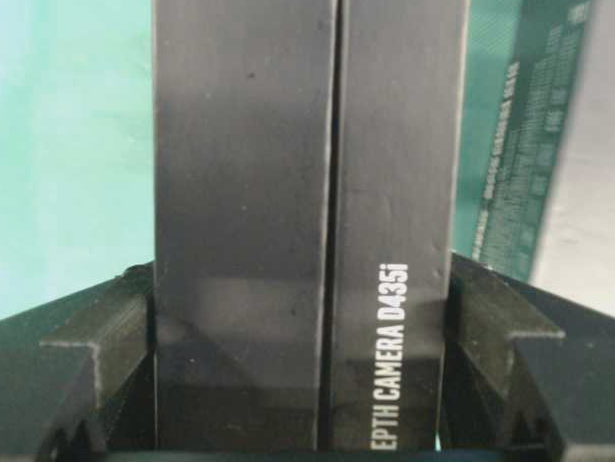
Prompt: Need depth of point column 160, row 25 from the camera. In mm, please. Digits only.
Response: 103

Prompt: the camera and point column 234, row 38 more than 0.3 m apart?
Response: nope

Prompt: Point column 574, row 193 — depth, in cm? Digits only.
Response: 16.4

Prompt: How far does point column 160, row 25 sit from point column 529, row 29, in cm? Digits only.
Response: 15.1

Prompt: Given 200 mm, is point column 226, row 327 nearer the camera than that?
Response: yep

